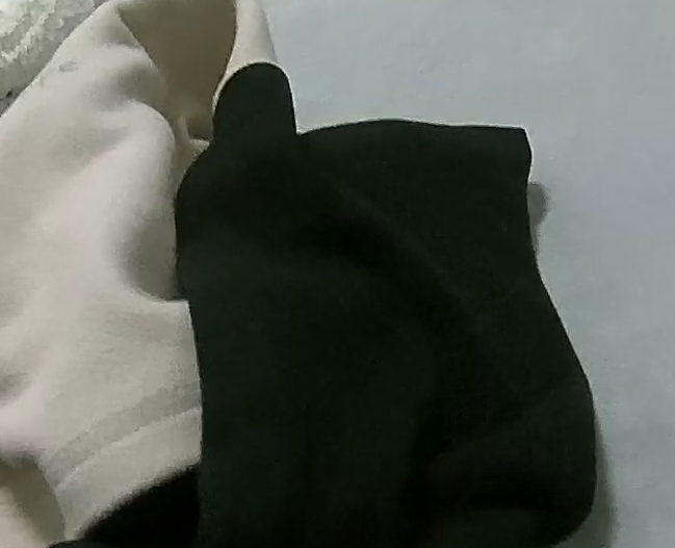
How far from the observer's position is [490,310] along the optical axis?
0.22 metres

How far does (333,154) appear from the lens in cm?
25.9

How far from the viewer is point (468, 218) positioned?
25.6 centimetres

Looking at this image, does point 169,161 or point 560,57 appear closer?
point 169,161

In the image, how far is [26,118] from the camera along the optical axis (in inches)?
9.10

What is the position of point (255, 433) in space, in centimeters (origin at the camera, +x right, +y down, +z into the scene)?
(-1.7, 3.2, 15.6)

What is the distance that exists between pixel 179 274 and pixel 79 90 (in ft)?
0.28

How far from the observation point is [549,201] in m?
0.32

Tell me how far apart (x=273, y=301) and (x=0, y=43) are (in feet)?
1.30

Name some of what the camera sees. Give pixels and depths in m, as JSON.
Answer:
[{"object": "cream garment", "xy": [43, 309], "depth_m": 0.190}, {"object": "black garment", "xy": [375, 371], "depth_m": 0.183}]

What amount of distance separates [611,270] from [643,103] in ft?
0.52

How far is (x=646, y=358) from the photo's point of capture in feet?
0.76

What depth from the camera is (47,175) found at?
0.714 feet

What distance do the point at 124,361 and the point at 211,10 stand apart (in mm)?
188

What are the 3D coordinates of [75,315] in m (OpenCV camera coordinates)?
(-0.064, 0.009, 0.181)

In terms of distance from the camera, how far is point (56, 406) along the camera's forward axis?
167 millimetres

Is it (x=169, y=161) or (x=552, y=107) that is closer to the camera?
(x=169, y=161)

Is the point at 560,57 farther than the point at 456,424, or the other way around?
the point at 560,57
